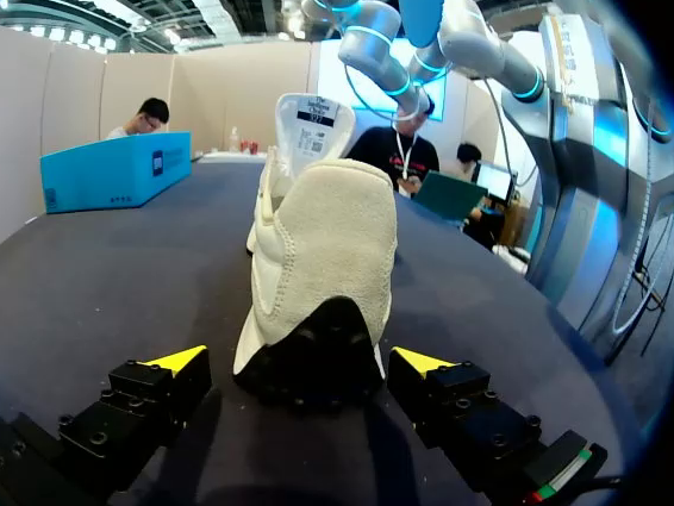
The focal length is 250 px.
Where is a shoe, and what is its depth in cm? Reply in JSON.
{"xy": [307, 351], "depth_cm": 10.5}
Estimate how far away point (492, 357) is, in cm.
15.4
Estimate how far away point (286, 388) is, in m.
0.12
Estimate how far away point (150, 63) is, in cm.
162.0
